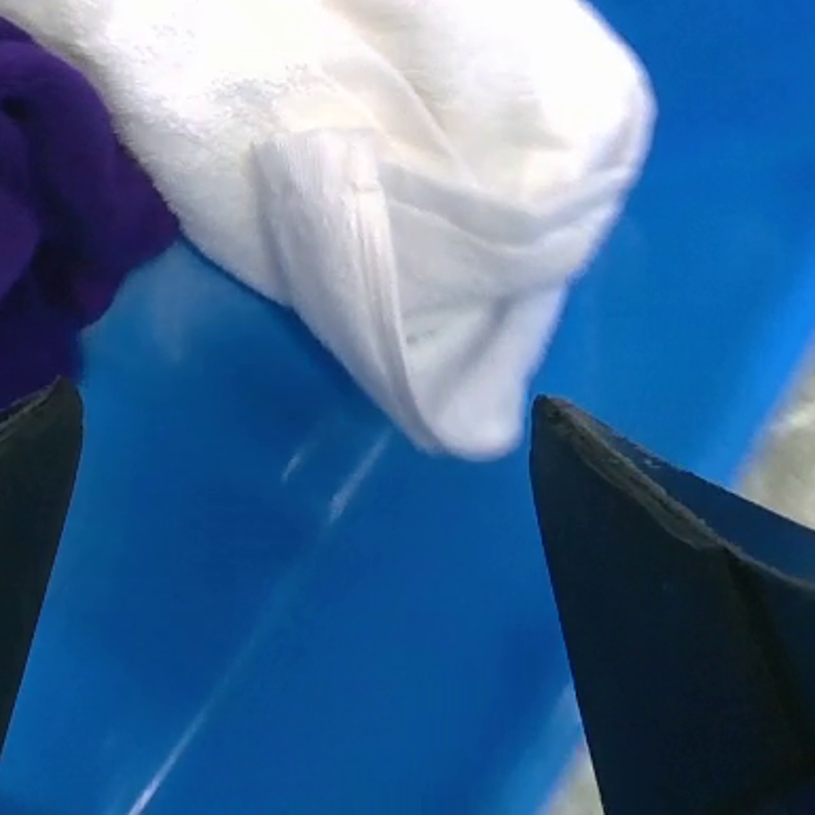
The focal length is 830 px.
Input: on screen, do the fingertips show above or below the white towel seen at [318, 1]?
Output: Below.
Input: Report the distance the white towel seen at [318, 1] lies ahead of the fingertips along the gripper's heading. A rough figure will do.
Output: 11 cm.
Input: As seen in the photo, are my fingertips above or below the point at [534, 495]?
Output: Above.
